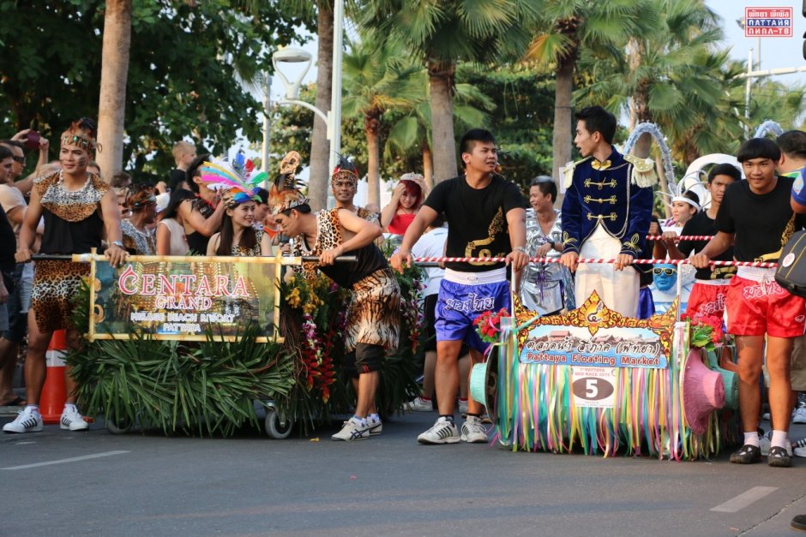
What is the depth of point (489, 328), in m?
13.085
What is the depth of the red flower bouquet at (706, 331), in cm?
1229.7
